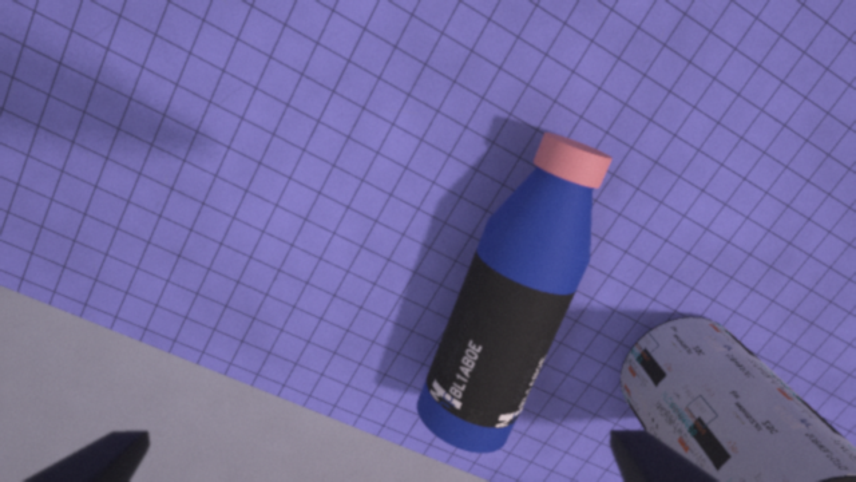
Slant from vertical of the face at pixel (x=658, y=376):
0 deg
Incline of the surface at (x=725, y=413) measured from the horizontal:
90 deg
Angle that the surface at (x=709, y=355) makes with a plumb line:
0 deg
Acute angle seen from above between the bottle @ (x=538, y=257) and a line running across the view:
71 deg
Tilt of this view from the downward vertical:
22 deg
